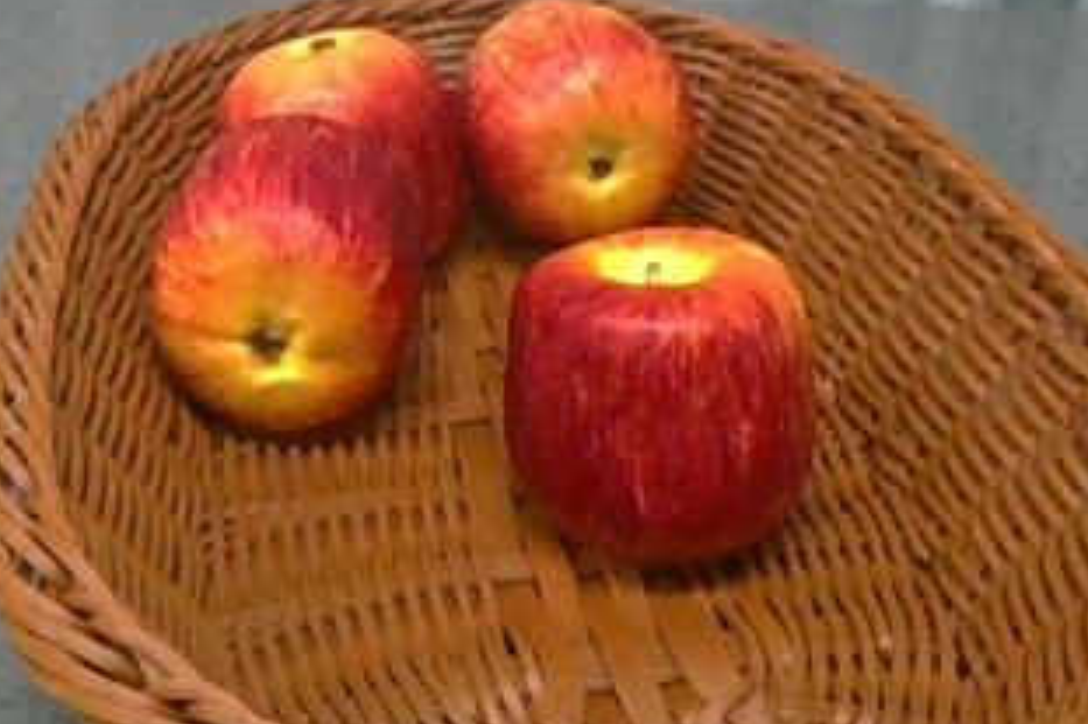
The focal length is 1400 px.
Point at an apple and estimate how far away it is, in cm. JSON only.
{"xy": [659, 400], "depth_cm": 26.8}
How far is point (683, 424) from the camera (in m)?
0.268
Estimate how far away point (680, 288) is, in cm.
27.9
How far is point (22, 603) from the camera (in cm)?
21.4
